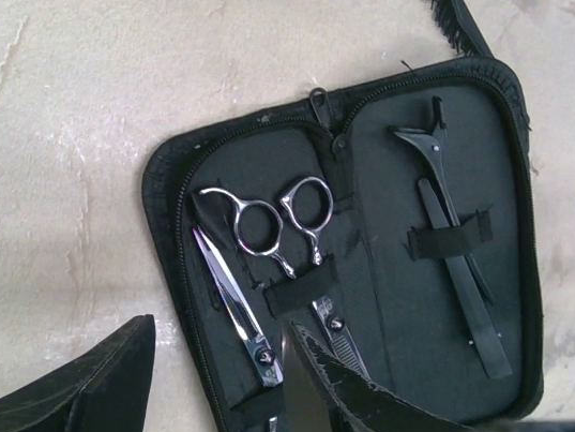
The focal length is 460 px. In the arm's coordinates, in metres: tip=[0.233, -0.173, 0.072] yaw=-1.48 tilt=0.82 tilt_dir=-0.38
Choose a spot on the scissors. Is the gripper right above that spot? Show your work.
Scissors: pixel (333, 324)
Where the gripper would land: (159, 290)
Offset right in the picture: about 0.087 m
Offset up in the picture: about -0.022 m
Picture right, in the arm's axes = (cos(yaw), sin(yaw)) = (cos(-1.48), sin(-1.48)) = (0.091, -0.996)
Picture up, in the arm's axes = (-sin(yaw), cos(yaw)) = (0.996, 0.091)
Move = offset right * picture right + offset up * picture up = 0.087 * (0.091, -0.996) + (-0.022) * (0.996, 0.091) = (-0.014, -0.089) m
Target = tip + move = (0.233, -0.173) + (-0.014, -0.089) = (0.219, -0.262) m
Distance to move = sqrt((-0.014)^2 + (-0.089)^2) = 0.090 m
Lined up (within 0.02 m)? 0.090 >= 0.02, so no
